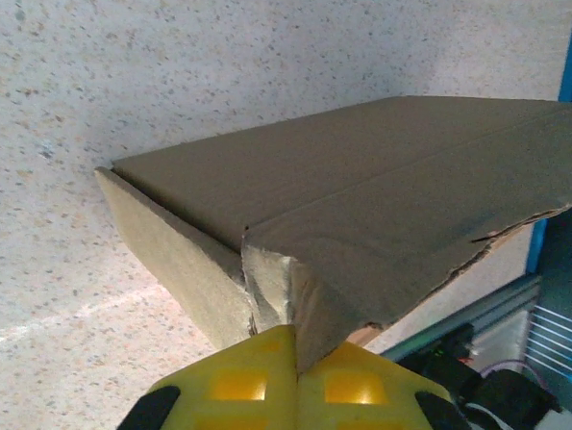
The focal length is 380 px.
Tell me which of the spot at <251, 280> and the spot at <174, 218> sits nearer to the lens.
The spot at <251, 280>, it seems.
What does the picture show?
A folded, torn piece of cardboard lies on a pale speckled surface, with a gripper's yellow fingers at its edge and some dark equipment in the lower right corner.
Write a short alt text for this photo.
Yellow gripper fingers at a torn piece of brown cardboard on a speckled surface.
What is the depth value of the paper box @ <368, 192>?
Roughly 5.0 inches.
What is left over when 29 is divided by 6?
The remainder is 5, since 6 times 4 is 24.
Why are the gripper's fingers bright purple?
They aren't purple; the gripper's fingers are yellow.
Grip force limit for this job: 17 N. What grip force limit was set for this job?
17 N
